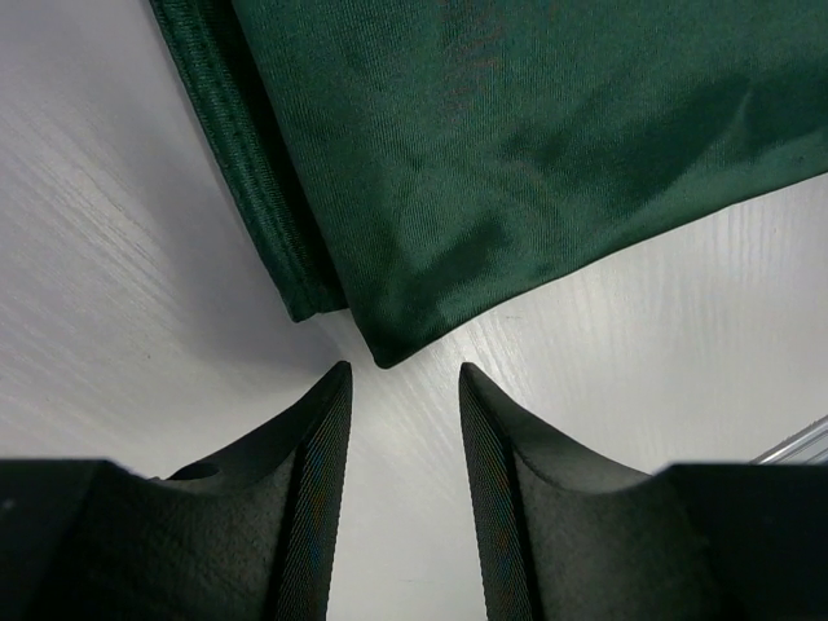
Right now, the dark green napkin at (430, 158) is 6.3 cm from the gripper tips.
